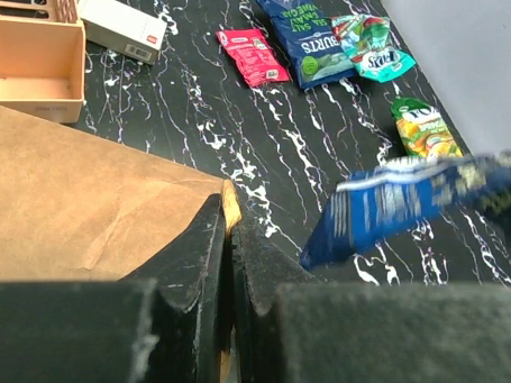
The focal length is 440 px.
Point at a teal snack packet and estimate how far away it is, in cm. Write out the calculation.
Location: (362, 35)
Edge pixels: (353, 14), (393, 78)
Apparent span = √((393 - 353)² + (78 - 14)²) = 75 px
Actual span ≈ 13.7 cm
Depth = focal length × actual span / apparent span = 440 × 13.7 / 75 = 80.4 cm
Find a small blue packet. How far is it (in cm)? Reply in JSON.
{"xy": [320, 61], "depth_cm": 70.7}
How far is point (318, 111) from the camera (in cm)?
68.1
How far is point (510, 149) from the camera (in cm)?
79.6
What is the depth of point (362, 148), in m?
0.68
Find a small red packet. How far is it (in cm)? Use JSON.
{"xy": [247, 46], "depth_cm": 67.5}
